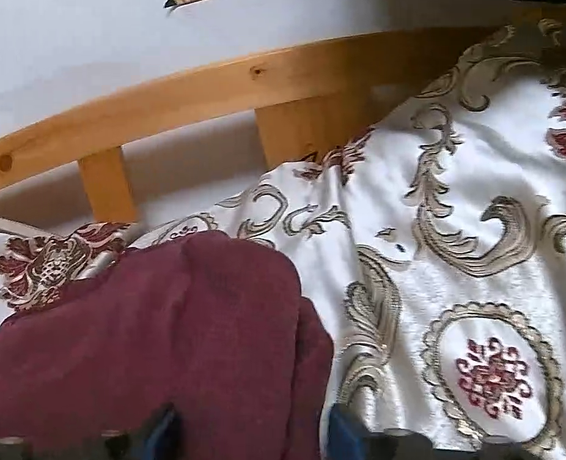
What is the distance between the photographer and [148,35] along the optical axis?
47.1 centimetres

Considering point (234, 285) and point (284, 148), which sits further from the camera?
point (284, 148)

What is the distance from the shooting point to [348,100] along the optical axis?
44.0 cm

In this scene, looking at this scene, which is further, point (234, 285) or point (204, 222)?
point (204, 222)

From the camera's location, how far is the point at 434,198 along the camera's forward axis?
0.921 ft

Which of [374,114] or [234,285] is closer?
[234,285]

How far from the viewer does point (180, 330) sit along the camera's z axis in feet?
0.531

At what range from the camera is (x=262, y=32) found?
47.9cm

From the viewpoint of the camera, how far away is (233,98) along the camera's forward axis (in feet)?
1.419

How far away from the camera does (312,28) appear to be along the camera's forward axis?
481 mm

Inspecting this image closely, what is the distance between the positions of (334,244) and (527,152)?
137mm

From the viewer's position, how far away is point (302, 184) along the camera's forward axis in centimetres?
39.4

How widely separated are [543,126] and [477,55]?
0.378 feet

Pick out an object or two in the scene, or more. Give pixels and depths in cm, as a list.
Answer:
- floral bedspread (524, 259): 21.3 cm

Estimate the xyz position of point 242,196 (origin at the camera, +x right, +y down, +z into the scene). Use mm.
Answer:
(-38, -32, 424)

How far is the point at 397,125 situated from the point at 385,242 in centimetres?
13.6

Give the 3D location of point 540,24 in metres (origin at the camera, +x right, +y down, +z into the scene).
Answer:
(0.219, -0.184, 0.316)

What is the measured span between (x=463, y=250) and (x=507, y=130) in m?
0.098
